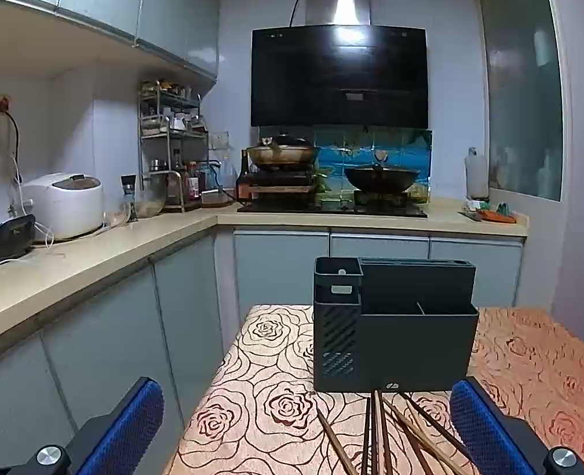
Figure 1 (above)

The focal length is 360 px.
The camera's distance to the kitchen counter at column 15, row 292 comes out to 1.7 ft.
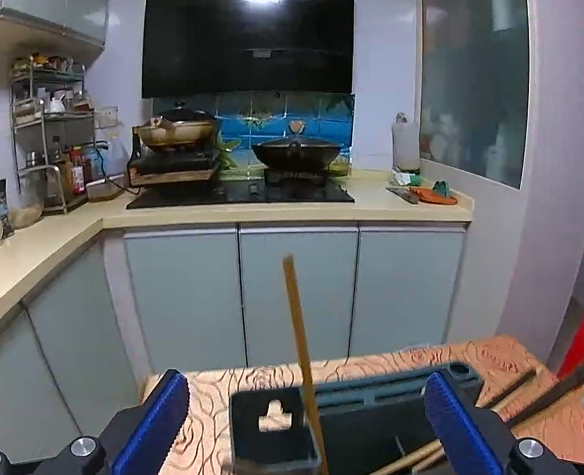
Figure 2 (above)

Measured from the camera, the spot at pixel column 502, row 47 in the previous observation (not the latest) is 4.1 ft away.
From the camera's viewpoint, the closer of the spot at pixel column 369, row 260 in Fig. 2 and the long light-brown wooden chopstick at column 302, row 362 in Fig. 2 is the long light-brown wooden chopstick at column 302, row 362 in Fig. 2.
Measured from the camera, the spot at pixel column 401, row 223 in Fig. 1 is 4.0 ft away.
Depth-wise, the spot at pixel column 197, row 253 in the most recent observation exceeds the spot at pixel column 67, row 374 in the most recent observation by 1.1 ft.
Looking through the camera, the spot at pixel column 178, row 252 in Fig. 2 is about 3.4 ft away.
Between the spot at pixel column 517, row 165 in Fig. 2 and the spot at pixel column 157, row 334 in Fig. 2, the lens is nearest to the spot at pixel column 517, row 165 in Fig. 2.
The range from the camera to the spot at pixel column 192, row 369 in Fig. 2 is 3.9 ft.
